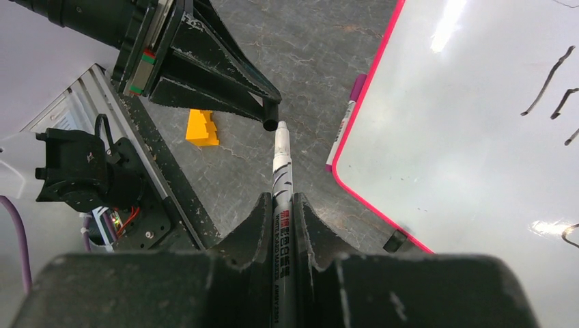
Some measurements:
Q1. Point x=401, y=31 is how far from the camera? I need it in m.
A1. 0.247 meters

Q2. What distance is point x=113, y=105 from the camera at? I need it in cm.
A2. 54.7 centimeters

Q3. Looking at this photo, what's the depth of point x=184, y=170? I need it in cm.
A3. 45.3 centimeters

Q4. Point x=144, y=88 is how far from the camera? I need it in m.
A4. 0.183 meters

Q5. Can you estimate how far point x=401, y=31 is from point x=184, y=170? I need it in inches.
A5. 13.8 inches

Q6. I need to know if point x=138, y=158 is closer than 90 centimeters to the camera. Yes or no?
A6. Yes

